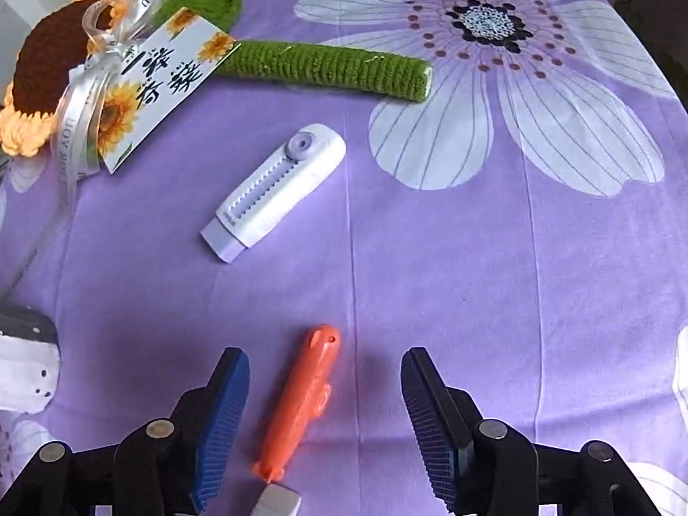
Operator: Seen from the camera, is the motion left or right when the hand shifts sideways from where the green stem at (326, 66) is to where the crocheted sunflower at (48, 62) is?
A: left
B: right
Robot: A
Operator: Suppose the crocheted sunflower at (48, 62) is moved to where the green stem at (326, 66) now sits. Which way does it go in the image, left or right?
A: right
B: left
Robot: A
